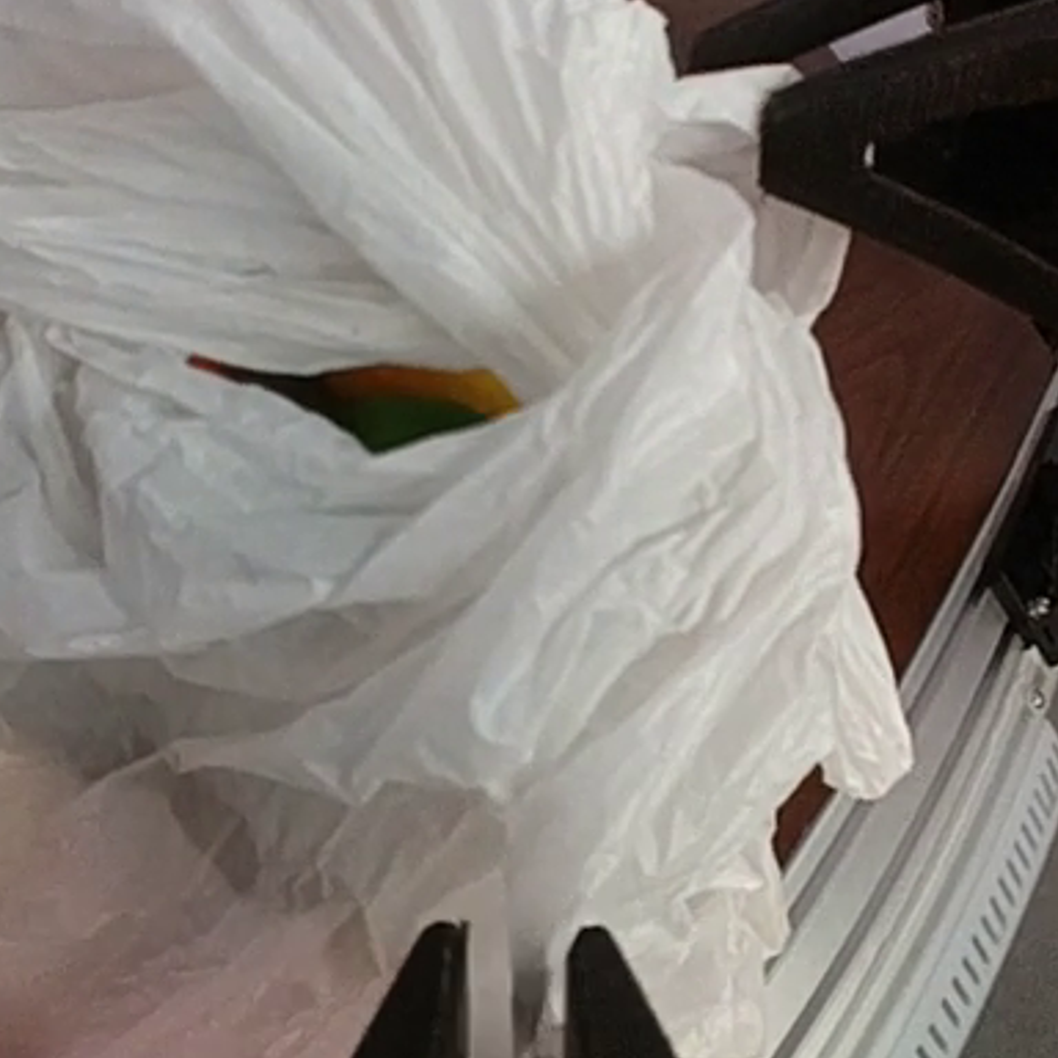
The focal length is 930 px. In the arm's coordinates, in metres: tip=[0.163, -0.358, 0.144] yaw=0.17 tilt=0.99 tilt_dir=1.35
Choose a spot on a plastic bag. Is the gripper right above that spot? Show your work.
Plastic bag: at (73, 712)
Spot straight below the gripper: (518, 966)
Error right in the picture ~ -0.044 m
Error up in the picture ~ 0.046 m
Picture right, in the arm's axes = (cos(yaw), sin(yaw)) = (cos(0.17), sin(0.17)) = (0.986, 0.169)
Picture up, in the arm's axes = (-sin(yaw), cos(yaw)) = (-0.169, 0.986)
Move = error right * picture right + error up * picture up = -0.044 * (0.986, 0.169) + 0.046 * (-0.169, 0.986) = (-0.051, 0.038) m
Goal = tip + move = (0.163, -0.358) + (-0.051, 0.038) = (0.112, -0.320) m
Distance to move = sqrt((-0.051)**2 + 0.038**2) = 0.064 m
Lined up (within 0.02 m)? 0.064 >= 0.02, so no
